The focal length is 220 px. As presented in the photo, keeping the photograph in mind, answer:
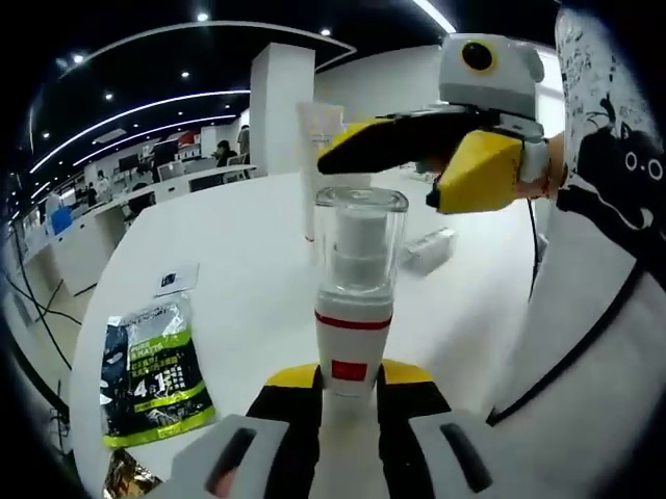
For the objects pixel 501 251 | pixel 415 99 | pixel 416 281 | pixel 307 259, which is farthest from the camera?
pixel 415 99

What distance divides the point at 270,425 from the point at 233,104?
20.367ft

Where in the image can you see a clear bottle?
(427,252)

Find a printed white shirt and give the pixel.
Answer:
[604, 240]

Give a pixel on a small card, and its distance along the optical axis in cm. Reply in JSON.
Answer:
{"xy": [177, 279], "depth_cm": 22.1}

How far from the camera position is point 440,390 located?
0.122 meters

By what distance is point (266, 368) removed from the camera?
13.6cm

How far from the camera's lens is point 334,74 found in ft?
8.808

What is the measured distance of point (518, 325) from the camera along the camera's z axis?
0.545 feet

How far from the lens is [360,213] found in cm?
6.2

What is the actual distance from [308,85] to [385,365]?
129.39 inches

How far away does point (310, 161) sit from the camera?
0.200 metres

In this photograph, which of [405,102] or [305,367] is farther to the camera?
[405,102]

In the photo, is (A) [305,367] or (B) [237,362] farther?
(B) [237,362]

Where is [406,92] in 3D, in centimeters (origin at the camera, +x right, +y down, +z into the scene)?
(79.4, -215.9, 205.7)

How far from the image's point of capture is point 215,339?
15.3cm

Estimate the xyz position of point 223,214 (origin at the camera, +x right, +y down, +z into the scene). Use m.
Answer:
(-0.280, -0.114, 0.450)

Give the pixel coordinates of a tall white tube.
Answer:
(315, 166)

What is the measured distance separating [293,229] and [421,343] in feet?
0.916

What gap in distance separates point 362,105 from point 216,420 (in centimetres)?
347.9

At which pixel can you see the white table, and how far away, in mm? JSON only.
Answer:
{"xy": [240, 240], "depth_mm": 322}

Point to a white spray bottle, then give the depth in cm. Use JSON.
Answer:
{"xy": [354, 312], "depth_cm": 7.3}

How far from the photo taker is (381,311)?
7.2 cm
